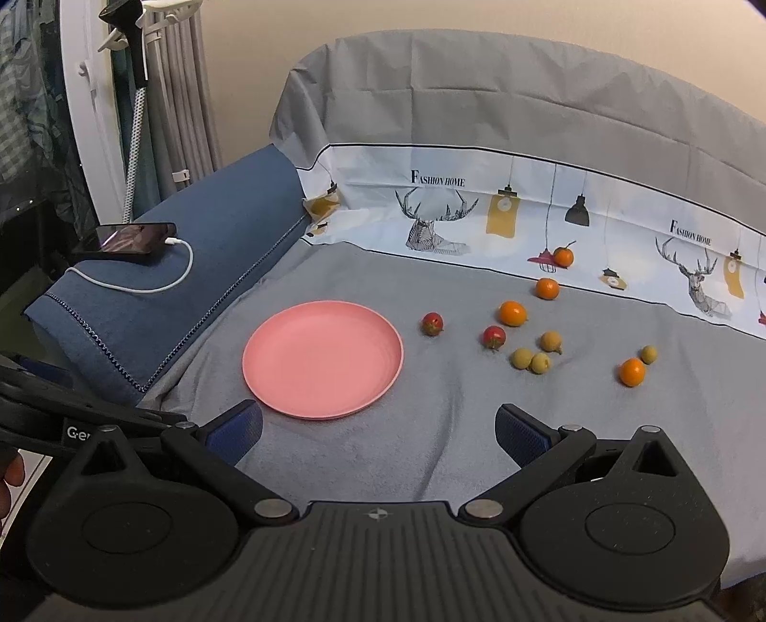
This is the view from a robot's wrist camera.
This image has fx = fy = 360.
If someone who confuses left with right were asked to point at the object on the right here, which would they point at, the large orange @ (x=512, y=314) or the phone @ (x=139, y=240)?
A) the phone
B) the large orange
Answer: A
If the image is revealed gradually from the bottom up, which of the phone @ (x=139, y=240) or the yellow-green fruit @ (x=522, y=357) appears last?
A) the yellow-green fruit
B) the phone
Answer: B
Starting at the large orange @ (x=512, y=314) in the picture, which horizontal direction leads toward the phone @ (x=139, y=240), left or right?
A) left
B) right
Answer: A
